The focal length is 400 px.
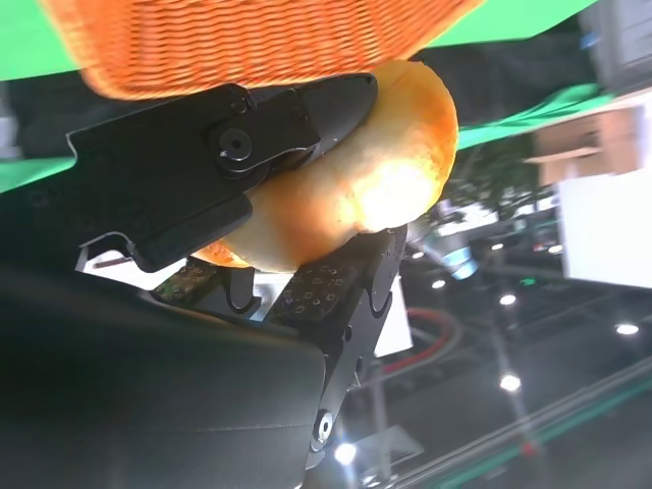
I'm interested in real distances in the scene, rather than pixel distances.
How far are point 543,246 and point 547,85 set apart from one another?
487.6 centimetres

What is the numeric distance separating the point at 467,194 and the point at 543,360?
1924 millimetres

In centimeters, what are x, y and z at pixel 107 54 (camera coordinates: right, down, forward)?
(-15.8, -13.4, 27.8)

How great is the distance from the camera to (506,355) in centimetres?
434.7

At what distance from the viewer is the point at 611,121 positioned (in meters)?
1.96

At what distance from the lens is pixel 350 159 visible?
0.10 meters

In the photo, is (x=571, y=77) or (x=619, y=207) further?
(x=619, y=207)

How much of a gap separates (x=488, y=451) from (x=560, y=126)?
276.1 cm

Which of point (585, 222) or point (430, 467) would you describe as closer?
point (585, 222)

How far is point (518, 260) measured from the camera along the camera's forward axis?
5346mm

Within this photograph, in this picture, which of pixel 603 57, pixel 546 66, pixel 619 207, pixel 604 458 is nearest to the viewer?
pixel 546 66

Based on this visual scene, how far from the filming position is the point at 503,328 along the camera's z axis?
15.569 feet

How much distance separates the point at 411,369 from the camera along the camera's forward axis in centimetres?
453.7

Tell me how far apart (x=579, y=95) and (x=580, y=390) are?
3.54 m

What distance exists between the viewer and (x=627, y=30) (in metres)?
1.69

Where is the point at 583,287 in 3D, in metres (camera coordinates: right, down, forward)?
(3.254, 0.571, 5.055)

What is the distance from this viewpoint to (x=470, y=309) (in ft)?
17.05

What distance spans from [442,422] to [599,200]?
251.4 centimetres

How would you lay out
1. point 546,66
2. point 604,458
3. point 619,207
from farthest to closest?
point 604,458 → point 619,207 → point 546,66

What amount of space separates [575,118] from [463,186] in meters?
2.31

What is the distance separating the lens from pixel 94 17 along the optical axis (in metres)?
0.22

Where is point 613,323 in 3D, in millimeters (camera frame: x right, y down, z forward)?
(3078, 869, 4257)
